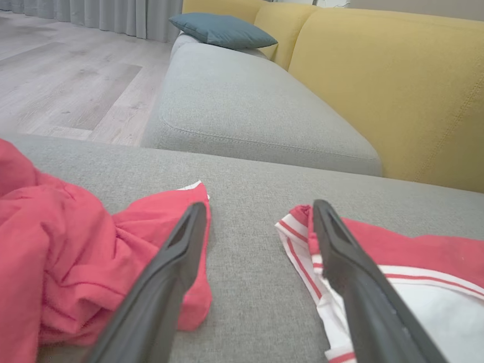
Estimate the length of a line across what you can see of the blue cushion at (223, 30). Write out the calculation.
Actual size: about 65.5 cm
Edges: (169, 19), (277, 41)
Size in pixels = sqrt((277 - 169)^2 + (41 - 19)^2) = 110 px
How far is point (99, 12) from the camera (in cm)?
291.4
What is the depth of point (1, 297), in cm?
11.2
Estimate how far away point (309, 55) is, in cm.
125.3
